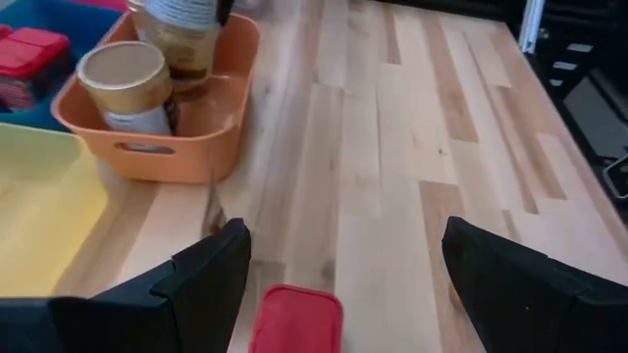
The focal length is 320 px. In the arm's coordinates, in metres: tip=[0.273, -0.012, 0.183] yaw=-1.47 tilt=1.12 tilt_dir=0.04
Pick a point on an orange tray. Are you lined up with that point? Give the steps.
Orange tray: at (199, 153)
Going straight down, the gripper lands at: (317, 327)
Gap right in the image: about -0.100 m
Gap up in the image: about 0.139 m
Image right, in the arm's axes = (cos(yaw), sin(yaw)) = (cos(-1.47), sin(-1.47)) = (0.101, -0.995)
Image up, in the arm's axes = (-sin(yaw), cos(yaw)) = (0.995, 0.101)
Move = gap right * image right + gap up * image up = -0.100 * (0.101, -0.995) + 0.139 * (0.995, 0.101) = (0.128, 0.114) m
New position = tip + move = (0.273, -0.012) + (0.128, 0.114) = (0.401, 0.102) m
Distance to move = sqrt(0.128^2 + 0.114^2) = 0.171 m
Lined up (within 0.02 m)? 0.171 >= 0.02, so no
